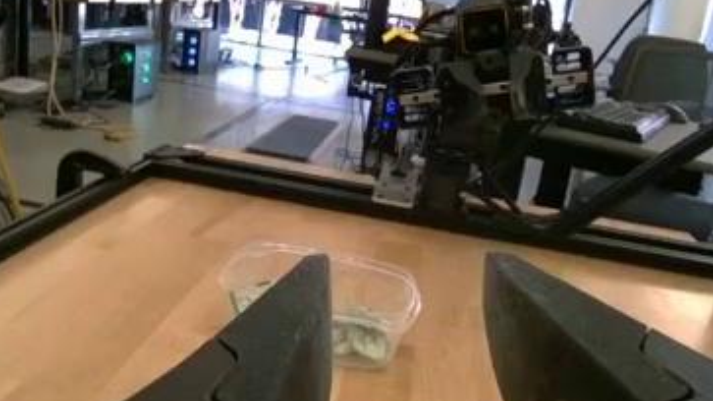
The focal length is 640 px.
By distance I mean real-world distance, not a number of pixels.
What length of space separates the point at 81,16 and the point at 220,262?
3.963m

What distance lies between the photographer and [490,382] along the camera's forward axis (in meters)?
0.466

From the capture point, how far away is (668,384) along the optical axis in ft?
0.208

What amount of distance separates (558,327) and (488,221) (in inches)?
27.57

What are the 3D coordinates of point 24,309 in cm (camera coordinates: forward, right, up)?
(46.5, -24.3, -8.0)

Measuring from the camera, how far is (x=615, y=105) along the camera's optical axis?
1341mm

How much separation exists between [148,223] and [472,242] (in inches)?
14.16

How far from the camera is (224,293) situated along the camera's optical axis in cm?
53.4

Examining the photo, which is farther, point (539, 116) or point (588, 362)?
point (539, 116)

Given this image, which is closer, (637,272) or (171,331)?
(171,331)

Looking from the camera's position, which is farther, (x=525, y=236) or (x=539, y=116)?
(x=525, y=236)

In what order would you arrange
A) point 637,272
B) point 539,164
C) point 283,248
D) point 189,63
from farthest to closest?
1. point 189,63
2. point 539,164
3. point 637,272
4. point 283,248

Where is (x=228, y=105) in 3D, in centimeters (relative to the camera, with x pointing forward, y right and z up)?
(469.0, -95.0, 71.1)

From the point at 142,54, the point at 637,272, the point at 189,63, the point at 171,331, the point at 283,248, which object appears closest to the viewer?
the point at 171,331

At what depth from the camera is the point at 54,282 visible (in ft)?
1.670

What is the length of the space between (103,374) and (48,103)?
13.136ft

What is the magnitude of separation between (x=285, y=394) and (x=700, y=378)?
0.042 meters

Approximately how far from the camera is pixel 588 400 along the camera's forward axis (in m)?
0.072

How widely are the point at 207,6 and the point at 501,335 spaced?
17.409ft

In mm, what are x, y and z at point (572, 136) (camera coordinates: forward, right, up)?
(1126, 382, 114)

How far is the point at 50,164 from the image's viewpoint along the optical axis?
3257mm

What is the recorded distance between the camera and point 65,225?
0.616 meters

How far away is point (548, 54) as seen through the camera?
0.591m
